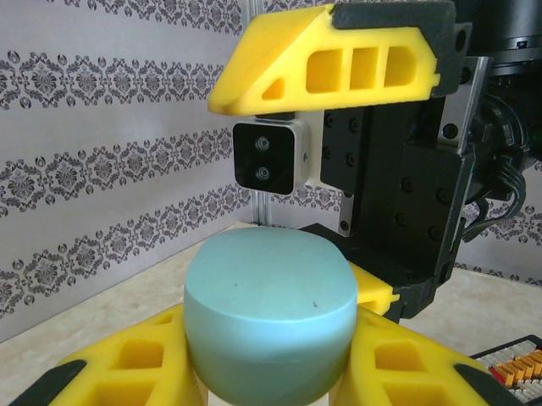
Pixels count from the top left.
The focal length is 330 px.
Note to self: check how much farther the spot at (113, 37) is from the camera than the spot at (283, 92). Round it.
43 cm
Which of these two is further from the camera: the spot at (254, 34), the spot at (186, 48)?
the spot at (186, 48)
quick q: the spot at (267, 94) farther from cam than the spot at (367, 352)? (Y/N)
Y
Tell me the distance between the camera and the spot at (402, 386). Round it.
6 cm
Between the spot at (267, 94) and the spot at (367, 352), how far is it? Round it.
7 cm
